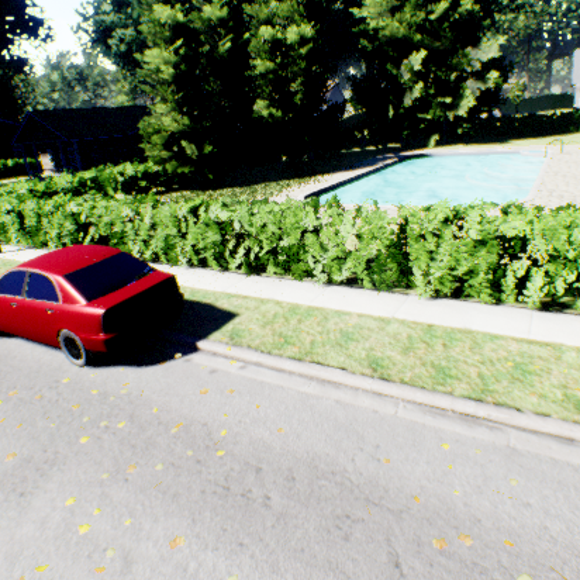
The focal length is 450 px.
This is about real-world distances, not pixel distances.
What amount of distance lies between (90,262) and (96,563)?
16.7ft

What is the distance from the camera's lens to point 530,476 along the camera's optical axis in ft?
15.8

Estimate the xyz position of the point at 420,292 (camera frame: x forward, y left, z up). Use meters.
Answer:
(8.79, -2.56, -0.01)

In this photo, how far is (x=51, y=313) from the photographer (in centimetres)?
782

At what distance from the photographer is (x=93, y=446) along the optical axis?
19.7 ft

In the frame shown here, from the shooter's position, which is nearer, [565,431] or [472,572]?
[472,572]

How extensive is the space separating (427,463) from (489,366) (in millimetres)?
2089

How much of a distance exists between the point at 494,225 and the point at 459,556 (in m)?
6.33

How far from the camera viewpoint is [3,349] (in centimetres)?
892

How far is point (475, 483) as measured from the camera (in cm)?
482

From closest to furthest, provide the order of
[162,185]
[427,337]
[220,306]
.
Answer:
1. [427,337]
2. [220,306]
3. [162,185]

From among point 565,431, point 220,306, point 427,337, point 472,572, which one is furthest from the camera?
point 220,306

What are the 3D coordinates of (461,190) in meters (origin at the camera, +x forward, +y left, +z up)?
(30.23, -11.85, 6.94)

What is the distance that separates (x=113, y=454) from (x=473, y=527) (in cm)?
414

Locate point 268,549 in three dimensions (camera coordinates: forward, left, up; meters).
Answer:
(4.39, 0.19, -2.35)

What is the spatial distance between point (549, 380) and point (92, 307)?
22.4ft

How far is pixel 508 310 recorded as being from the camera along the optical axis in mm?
8063

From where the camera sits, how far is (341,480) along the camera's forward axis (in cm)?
505

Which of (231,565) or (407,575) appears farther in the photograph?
(231,565)

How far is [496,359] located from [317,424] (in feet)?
9.35

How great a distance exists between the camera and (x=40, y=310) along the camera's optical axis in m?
7.99

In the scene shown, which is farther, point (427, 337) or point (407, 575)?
point (427, 337)

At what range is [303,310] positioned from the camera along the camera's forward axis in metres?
8.94
